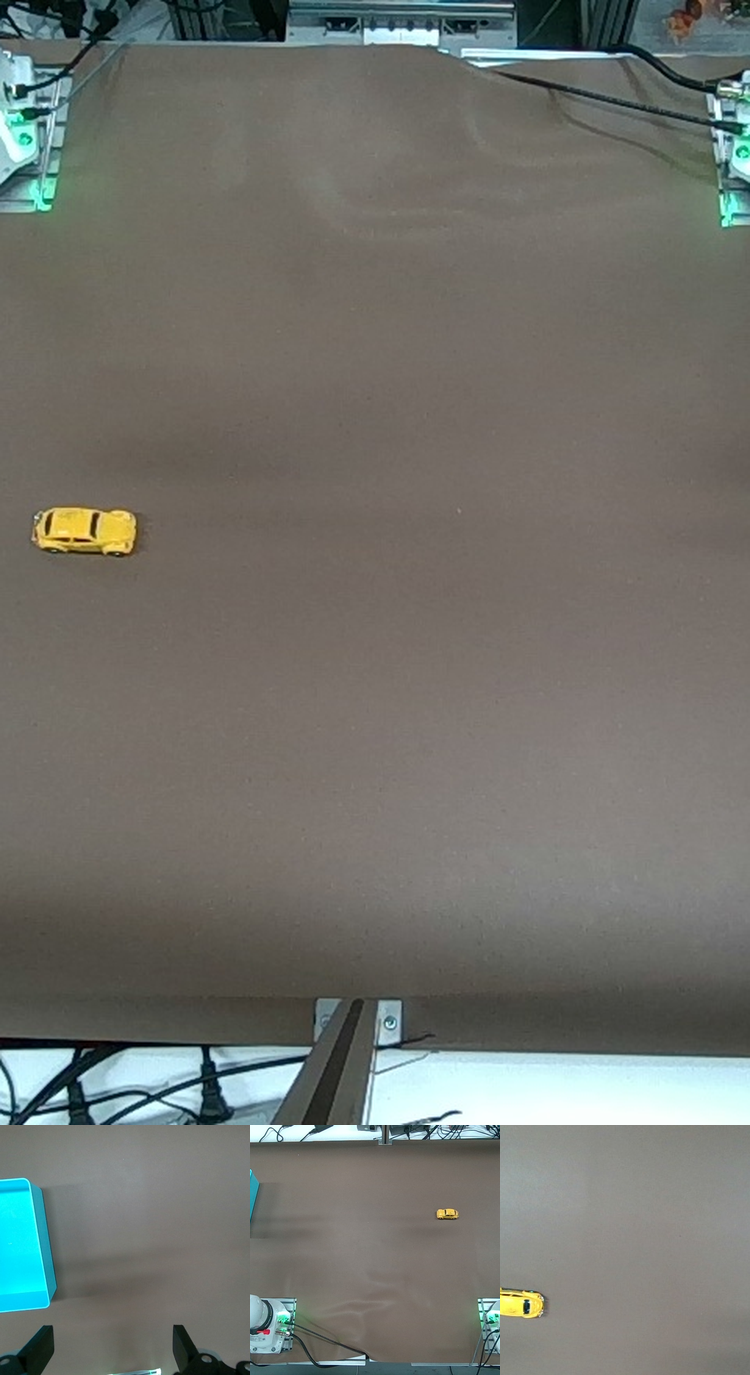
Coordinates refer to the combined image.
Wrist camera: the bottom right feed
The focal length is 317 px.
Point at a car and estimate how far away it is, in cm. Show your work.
Location: (512, 1303)
Endpoints: (511, 1316), (514, 1290)
Apparent span = √((514 - 511)² + (1316 - 1290)²) = 26 px
Actual span ≈ 4.6 cm
Distance from the camera = focal length × actual span / apparent span = 317 × 4.6 / 26 = 56.1 cm
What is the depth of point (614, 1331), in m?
0.561
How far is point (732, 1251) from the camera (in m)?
0.532
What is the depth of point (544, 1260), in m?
0.545
